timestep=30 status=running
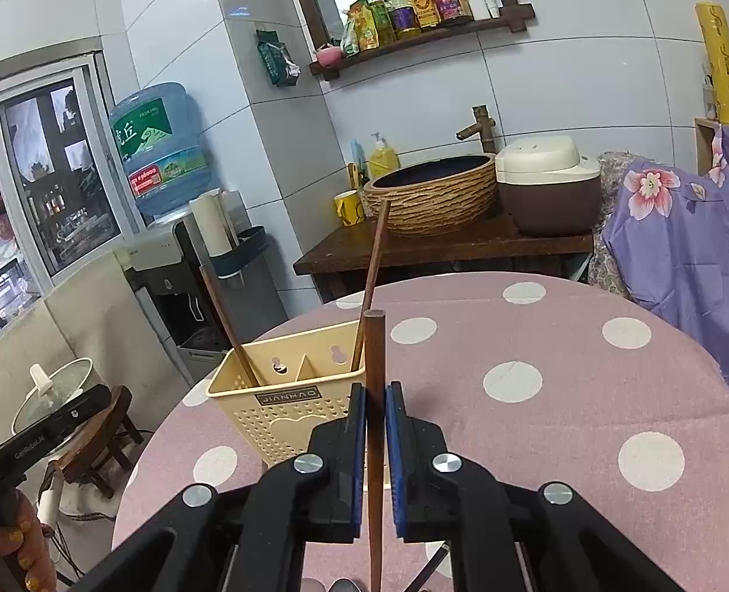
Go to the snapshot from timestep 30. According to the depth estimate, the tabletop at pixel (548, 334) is 43 centimetres from the camera.
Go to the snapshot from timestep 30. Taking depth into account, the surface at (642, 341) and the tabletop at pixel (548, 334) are 13 centimetres apart.
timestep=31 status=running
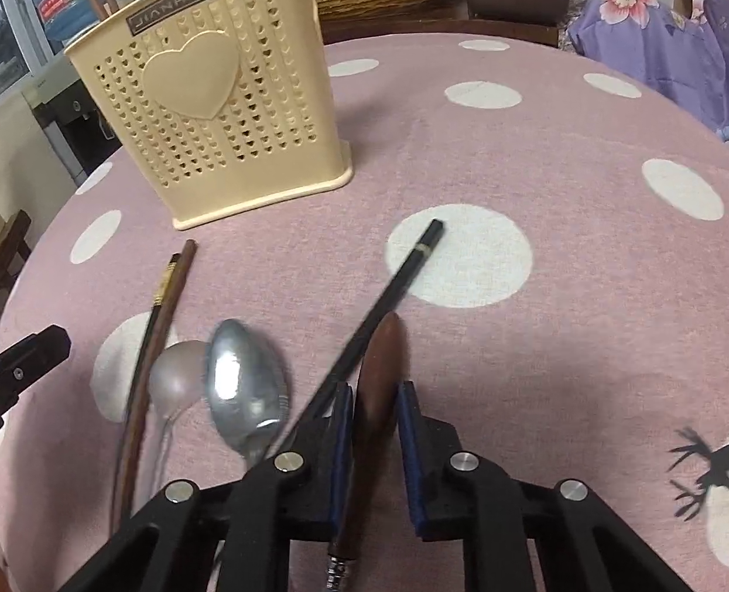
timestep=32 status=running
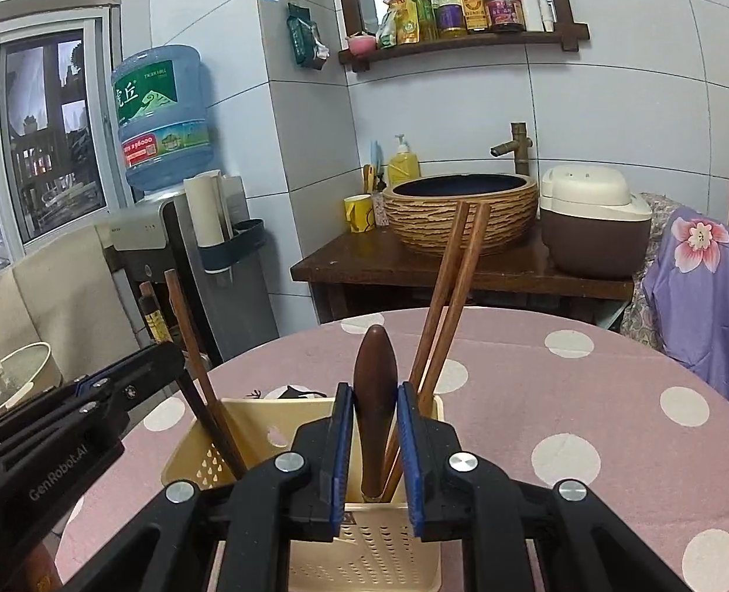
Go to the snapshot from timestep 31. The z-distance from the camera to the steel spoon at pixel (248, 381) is 13 centimetres.
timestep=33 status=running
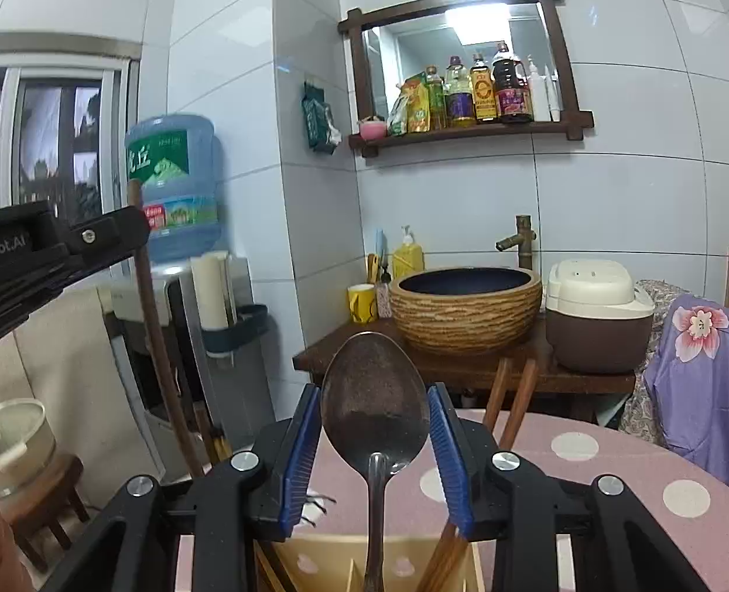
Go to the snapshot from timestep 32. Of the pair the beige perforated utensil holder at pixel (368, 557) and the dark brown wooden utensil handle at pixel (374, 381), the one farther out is the beige perforated utensil holder.
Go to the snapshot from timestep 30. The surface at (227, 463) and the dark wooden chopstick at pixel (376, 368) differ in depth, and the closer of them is the dark wooden chopstick at pixel (376, 368).
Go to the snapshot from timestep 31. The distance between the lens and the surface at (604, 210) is 17 centimetres.
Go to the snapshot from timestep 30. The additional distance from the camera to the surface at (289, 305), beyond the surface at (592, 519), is 117 centimetres.
